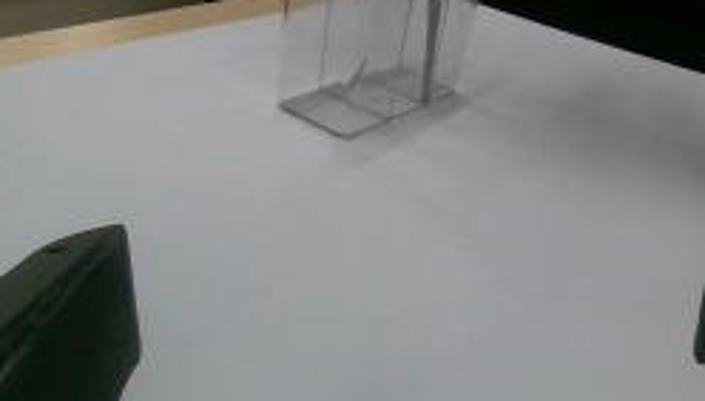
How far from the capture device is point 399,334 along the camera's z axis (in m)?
0.233

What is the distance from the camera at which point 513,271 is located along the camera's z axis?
0.903 ft

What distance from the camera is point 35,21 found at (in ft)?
4.961

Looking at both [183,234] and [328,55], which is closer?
[183,234]

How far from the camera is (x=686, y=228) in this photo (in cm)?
32.5

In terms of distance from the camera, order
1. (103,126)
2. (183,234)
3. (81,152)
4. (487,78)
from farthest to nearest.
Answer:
(487,78)
(103,126)
(81,152)
(183,234)

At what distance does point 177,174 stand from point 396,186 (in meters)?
0.111

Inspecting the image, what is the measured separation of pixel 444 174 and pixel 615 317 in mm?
120

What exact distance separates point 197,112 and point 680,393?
282mm

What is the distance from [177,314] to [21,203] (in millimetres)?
100

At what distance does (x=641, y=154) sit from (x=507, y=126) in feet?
0.285

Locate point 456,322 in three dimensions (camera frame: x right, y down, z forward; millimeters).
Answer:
(41, 48, 242)

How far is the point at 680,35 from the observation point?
3.055 ft

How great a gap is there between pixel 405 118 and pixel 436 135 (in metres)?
0.026

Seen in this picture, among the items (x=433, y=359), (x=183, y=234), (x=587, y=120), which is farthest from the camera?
(x=587, y=120)

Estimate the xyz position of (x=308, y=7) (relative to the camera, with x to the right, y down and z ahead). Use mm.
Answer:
(-24, -106, 340)

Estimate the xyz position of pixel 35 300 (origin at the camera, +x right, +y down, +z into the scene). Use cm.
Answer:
(-3.5, 1.1, 6.8)

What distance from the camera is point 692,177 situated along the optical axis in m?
0.377

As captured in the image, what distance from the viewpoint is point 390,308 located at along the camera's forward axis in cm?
24.4

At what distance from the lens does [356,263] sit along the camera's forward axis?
0.266 metres

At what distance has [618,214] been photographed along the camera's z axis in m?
0.329

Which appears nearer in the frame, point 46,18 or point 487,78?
point 487,78

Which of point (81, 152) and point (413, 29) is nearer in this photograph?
point (81, 152)
